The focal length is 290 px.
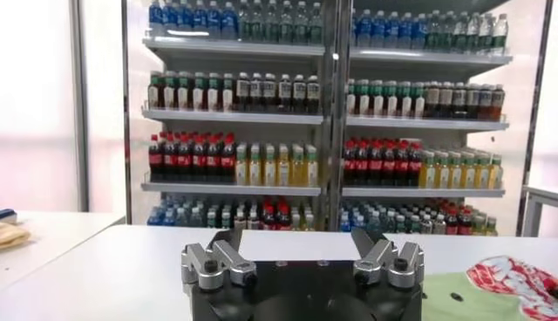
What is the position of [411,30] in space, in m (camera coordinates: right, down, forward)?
(0.666, -0.680, 1.462)

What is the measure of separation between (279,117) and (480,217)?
1182mm

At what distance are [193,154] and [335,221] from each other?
0.747 m

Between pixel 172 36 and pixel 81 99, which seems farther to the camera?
pixel 81 99

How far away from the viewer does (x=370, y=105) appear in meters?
1.473

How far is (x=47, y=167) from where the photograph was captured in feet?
5.714

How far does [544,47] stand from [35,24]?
8.857 ft

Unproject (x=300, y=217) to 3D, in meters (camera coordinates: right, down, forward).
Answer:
(0.100, 0.291, 1.544)

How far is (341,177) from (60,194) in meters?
1.751

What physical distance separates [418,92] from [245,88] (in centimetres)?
88.0

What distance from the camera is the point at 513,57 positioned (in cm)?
156.4

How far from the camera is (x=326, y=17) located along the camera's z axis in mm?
1383

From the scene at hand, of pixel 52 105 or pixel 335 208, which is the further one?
pixel 52 105

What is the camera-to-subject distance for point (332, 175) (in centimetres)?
132.9

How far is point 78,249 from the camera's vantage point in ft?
1.715

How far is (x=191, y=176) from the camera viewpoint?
139.4 cm

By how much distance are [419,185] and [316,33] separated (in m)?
0.939

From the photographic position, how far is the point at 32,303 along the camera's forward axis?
0.375 meters

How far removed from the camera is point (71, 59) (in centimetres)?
176.7

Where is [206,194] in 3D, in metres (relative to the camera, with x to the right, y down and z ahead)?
(-0.425, 0.177, 1.612)
